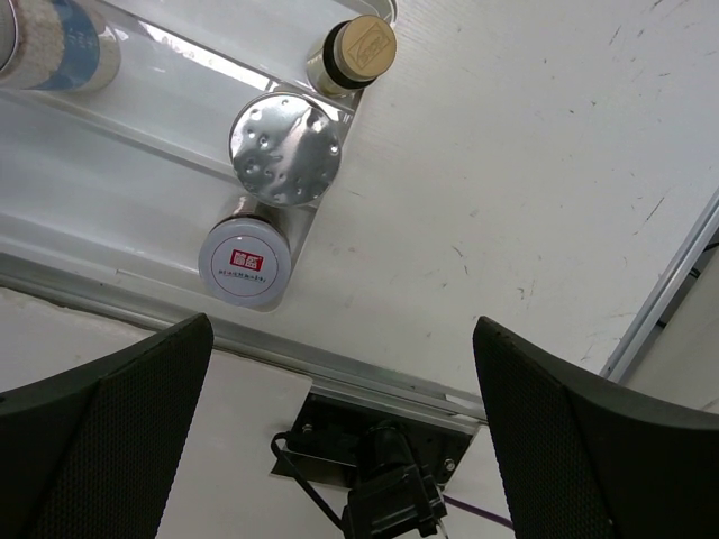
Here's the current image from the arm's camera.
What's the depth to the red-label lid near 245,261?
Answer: 0.296 m
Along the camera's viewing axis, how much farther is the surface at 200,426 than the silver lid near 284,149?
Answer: 0.225 m
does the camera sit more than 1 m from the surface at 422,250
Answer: no
